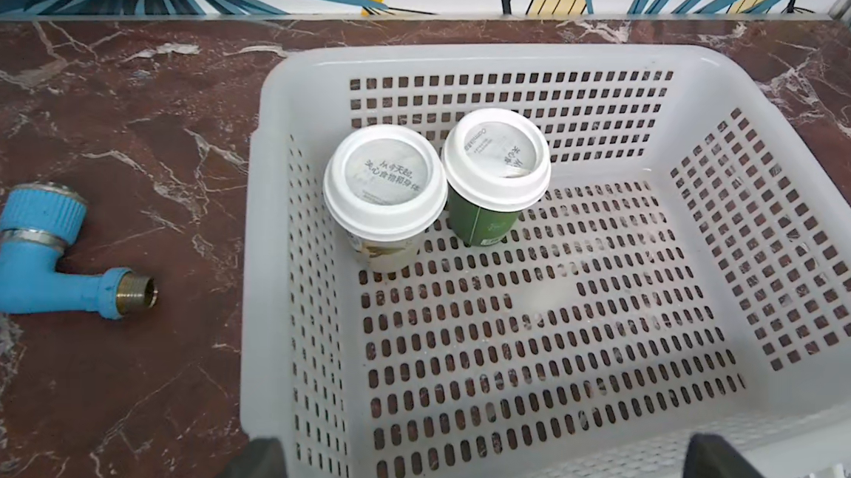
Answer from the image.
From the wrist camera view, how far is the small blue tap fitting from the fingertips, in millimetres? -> Around 319 millimetres, I'd say.
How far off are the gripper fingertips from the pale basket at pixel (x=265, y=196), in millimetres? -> The gap is 188 millimetres.
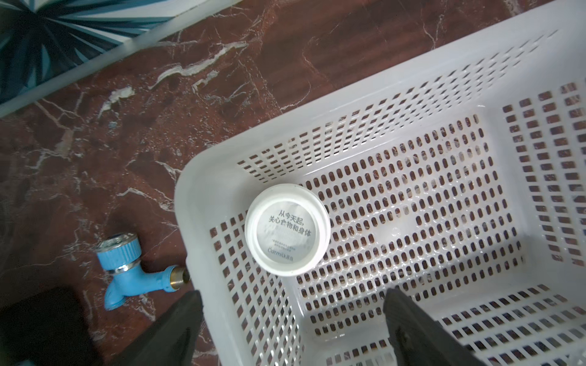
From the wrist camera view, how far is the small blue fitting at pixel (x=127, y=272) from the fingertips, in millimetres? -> Around 240 millimetres, I'd say.
